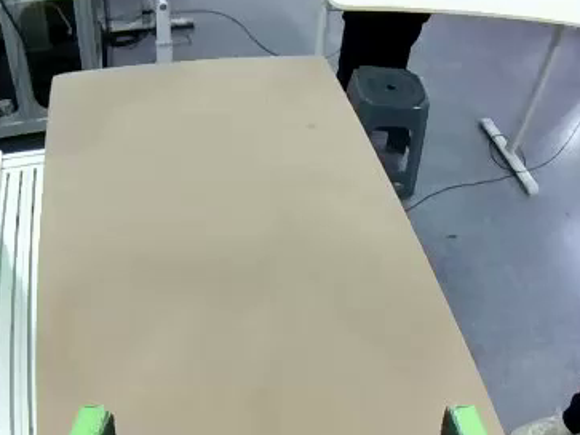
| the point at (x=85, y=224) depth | 0.9 m |
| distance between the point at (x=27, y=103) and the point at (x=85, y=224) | 1.5 m |
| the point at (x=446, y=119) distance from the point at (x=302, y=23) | 1.1 m |
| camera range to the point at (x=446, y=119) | 2.7 m |
